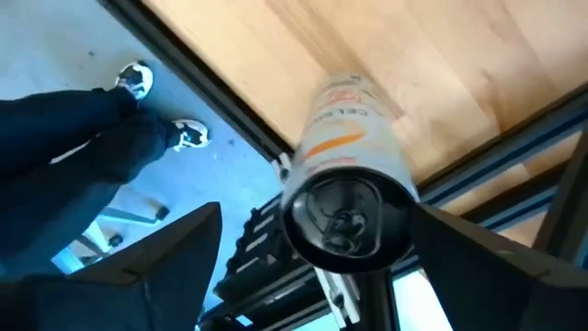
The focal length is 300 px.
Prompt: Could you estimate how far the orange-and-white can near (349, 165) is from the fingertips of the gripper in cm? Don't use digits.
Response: two centimetres

